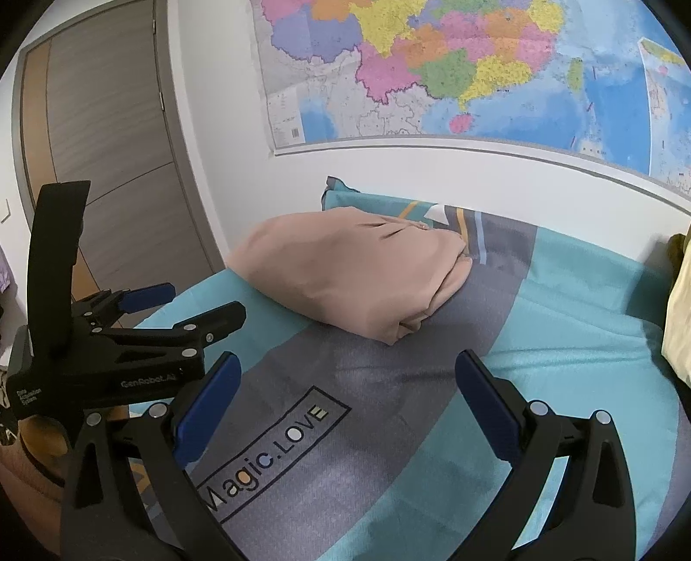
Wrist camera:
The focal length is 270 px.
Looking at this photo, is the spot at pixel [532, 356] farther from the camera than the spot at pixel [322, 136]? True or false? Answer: False
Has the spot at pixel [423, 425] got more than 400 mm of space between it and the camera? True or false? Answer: False
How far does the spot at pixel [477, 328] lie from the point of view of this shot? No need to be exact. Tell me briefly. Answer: I'd say 232 mm.
